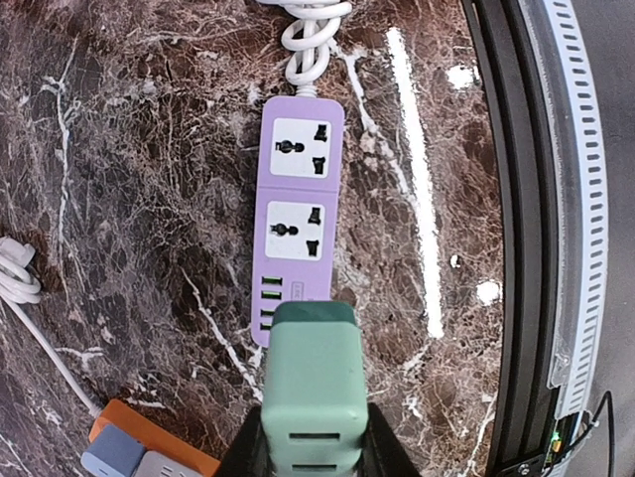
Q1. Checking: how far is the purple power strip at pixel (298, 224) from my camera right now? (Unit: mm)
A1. About 201 mm

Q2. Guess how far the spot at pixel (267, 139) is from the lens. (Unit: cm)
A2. About 19.2 cm

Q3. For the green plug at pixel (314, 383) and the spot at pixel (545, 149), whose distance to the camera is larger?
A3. The spot at pixel (545, 149)

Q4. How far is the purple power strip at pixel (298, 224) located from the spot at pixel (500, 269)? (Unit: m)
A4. About 0.165 m

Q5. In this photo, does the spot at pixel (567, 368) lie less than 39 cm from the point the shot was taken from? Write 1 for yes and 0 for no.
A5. 1

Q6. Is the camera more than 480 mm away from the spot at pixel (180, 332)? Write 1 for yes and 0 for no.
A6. 0

